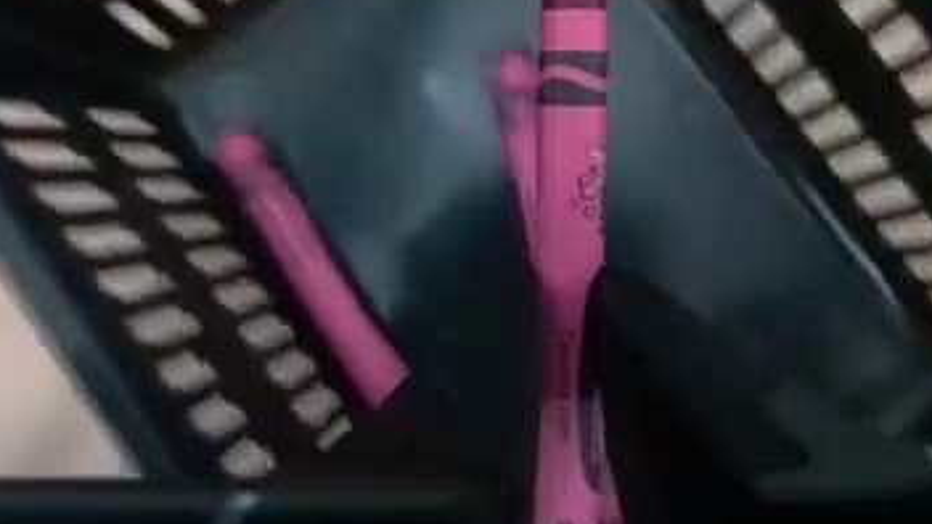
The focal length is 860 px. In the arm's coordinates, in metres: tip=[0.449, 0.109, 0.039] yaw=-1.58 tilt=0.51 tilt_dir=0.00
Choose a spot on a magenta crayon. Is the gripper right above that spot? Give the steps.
Magenta crayon: at (562, 210)
Where the gripper would land: (560, 294)
Error right in the picture ≈ -0.002 m
Error up in the picture ≈ 0.011 m
Picture right, in the arm's axes = (cos(yaw), sin(yaw)) = (cos(-1.58), sin(-1.58)) = (-0.009, -1.000)
Picture up, in the arm's axes = (-sin(yaw), cos(yaw)) = (1.000, -0.009)
Move = error right × picture right + error up × picture up = -0.002 × (-0.009, -1.000) + 0.011 × (1.000, -0.009) = (0.011, 0.002) m
Target = tip + move = (0.449, 0.109) + (0.011, 0.002) = (0.460, 0.111) m
Distance to move = √(0.011² + 0.002²) = 0.011 m
Lined up (within 0.02 m)? 0.011 < 0.02, so yes
